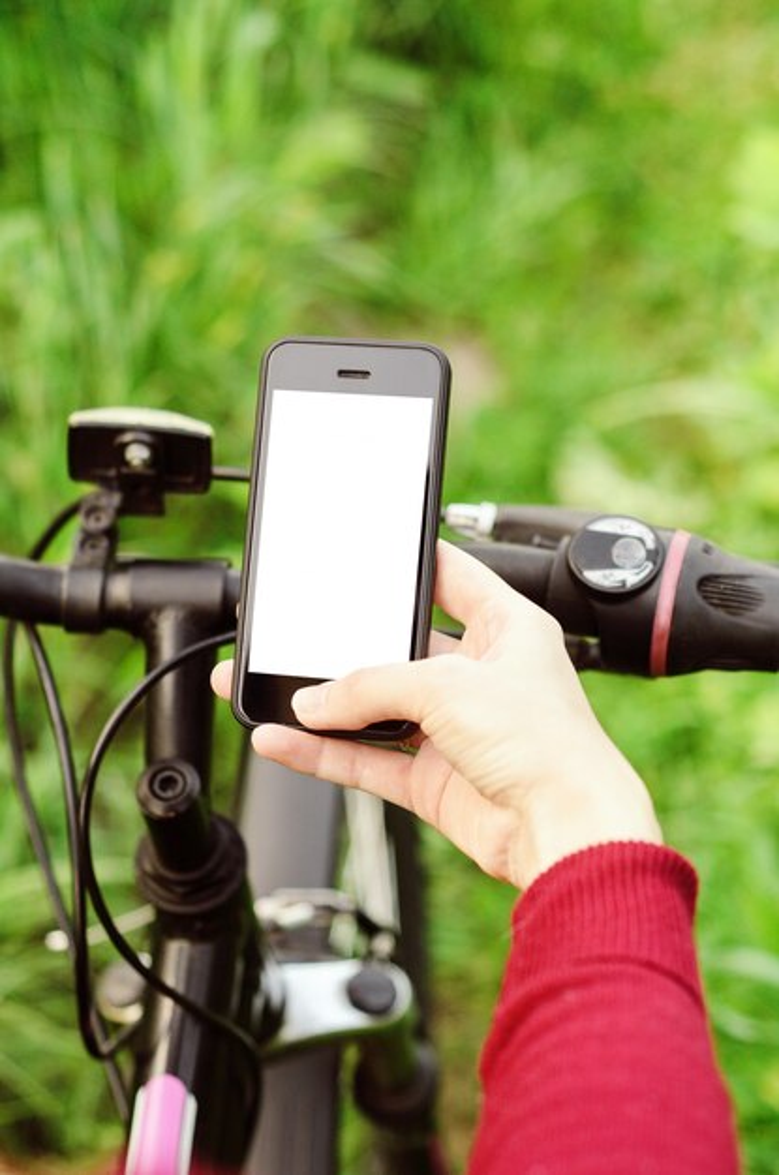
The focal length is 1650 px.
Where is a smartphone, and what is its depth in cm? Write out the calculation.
Location: (338, 518)
Opposite edges: (297, 725), (368, 342)
Apparent size = sqrt((368 - 297)^2 + (725 - 342)^2) = 390 px
Actual size: about 12.1 cm
Distance from the camera = focal length * actual size / apparent size = 1650 * 12.1 / 390 = 51.2 cm
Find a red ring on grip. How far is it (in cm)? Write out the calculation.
Location: (667, 603)
Opposite edges: (654, 676), (680, 532)
Apparent size = sqrt((680 - 654)^2 + (676 - 532)^2) = 146 px
Actual size: about 4.5 cm
Distance from the camera = focal length * actual size / apparent size = 1650 * 4.5 / 146 = 50.9 cm
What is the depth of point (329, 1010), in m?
0.612
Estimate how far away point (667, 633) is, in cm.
50.7
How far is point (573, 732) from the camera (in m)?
0.476
